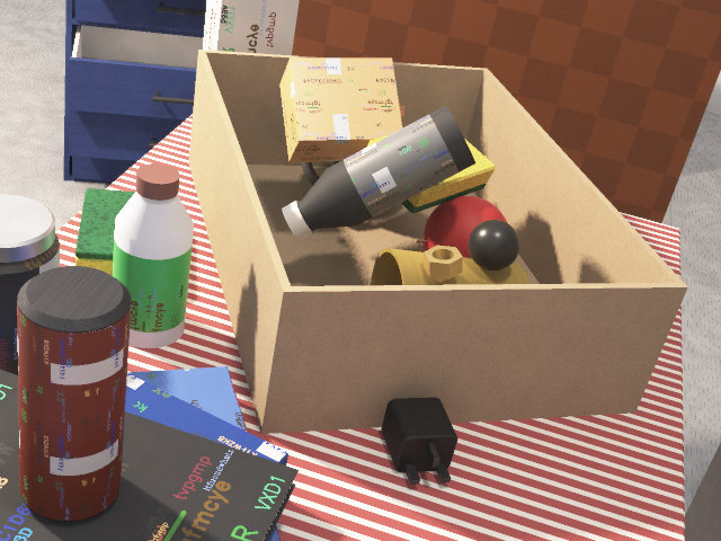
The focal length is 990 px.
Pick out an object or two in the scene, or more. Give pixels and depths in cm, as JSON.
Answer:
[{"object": "can", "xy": [71, 390], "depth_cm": 47.8}, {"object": "box", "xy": [337, 106], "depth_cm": 85.0}, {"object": "bottle", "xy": [154, 256], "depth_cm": 70.2}, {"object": "ball", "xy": [493, 245], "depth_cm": 75.2}]

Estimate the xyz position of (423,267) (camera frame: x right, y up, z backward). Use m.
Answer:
(0.047, 0.002, -0.755)

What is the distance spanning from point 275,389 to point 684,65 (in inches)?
29.89

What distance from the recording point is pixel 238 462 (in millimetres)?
590

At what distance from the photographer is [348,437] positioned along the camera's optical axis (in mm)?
701

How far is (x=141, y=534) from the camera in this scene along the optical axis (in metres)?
0.53

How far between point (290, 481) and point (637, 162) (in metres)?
0.83

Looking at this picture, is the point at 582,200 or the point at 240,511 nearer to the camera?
the point at 240,511

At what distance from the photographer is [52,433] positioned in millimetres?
493

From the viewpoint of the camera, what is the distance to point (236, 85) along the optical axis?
0.96m

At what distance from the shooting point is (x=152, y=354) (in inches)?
29.16

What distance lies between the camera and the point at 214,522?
0.55 meters

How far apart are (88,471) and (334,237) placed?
449 mm

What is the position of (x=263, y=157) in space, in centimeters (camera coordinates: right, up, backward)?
(-10.0, 11.6, -101.7)

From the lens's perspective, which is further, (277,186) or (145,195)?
(277,186)

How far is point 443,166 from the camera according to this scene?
779mm

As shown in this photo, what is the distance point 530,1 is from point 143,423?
2.636 feet

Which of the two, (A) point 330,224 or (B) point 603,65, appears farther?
(B) point 603,65
